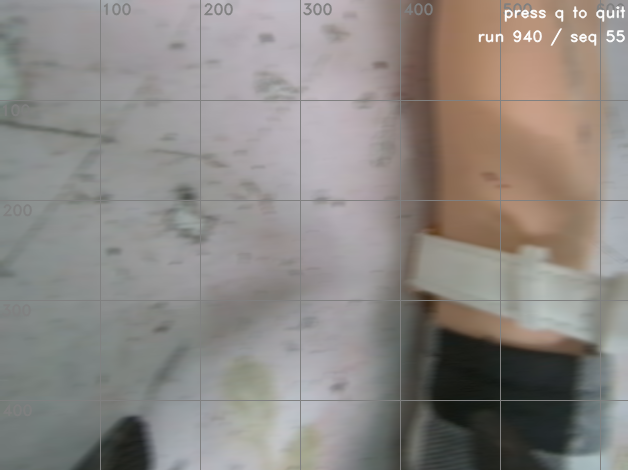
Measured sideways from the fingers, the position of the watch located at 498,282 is 5.1 cm to the right.
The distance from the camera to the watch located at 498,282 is 11.5 cm.
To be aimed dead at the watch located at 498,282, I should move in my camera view up.
